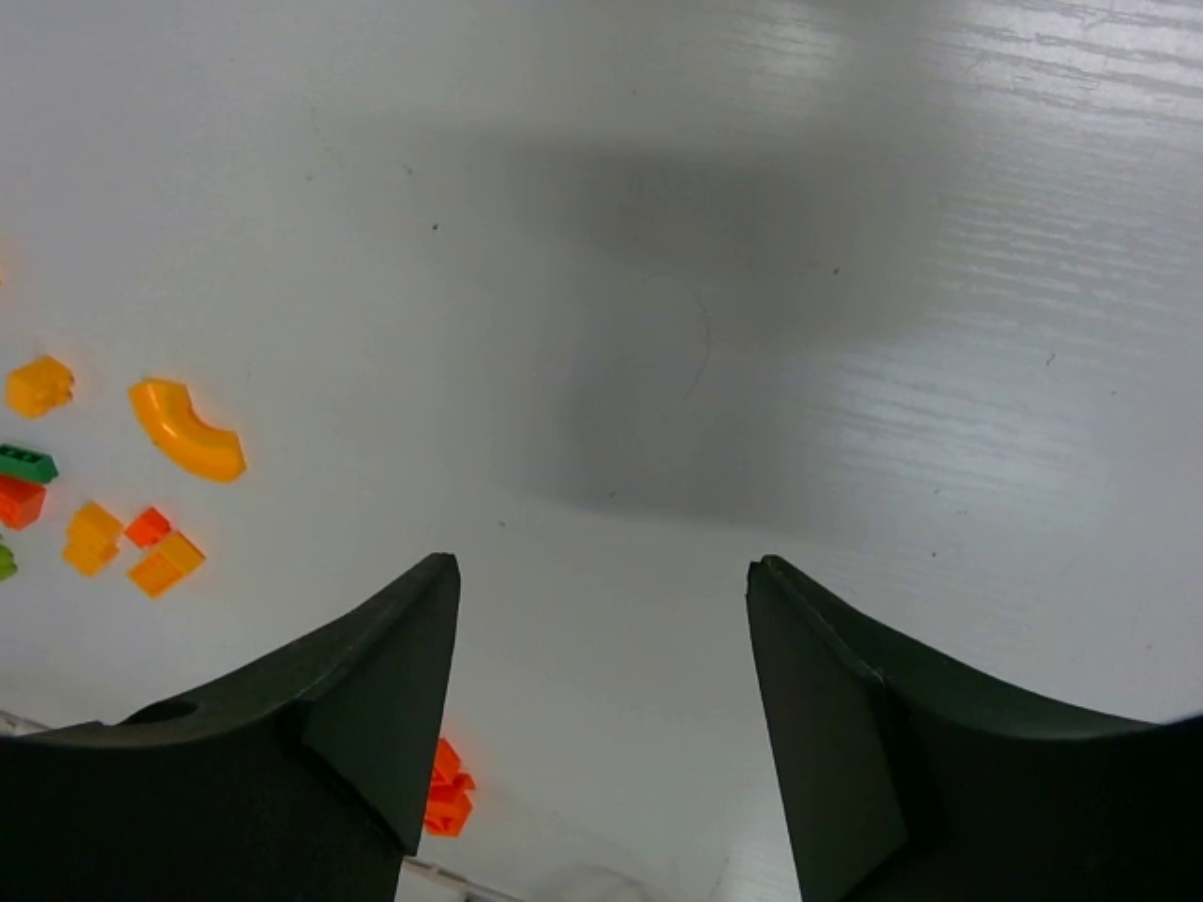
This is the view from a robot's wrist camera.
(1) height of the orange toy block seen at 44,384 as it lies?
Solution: roughly 0.6 inches
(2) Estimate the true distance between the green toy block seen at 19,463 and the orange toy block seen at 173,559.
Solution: roughly 2.9 inches
